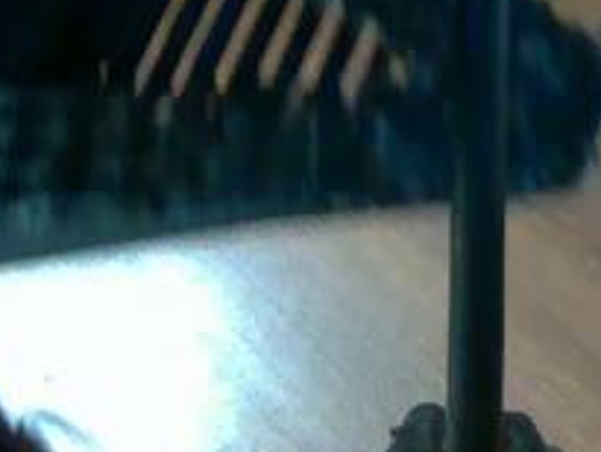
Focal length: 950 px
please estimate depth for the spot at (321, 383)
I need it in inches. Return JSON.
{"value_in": 21.6}
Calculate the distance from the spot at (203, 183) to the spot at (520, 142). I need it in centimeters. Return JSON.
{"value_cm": 3.1}
